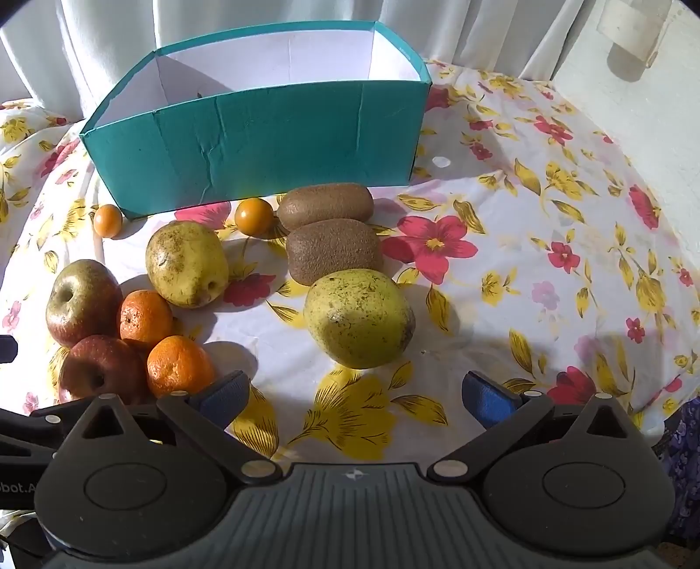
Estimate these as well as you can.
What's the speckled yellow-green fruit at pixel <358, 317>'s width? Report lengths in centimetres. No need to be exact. My estimate is 5 cm.
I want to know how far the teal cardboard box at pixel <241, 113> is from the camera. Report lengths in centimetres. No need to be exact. Somewhere near 19 cm.
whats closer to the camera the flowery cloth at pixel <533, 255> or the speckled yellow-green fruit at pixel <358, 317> I'd say the speckled yellow-green fruit.
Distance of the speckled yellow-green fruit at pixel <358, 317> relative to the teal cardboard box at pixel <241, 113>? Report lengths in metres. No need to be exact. 0.16 m or so.
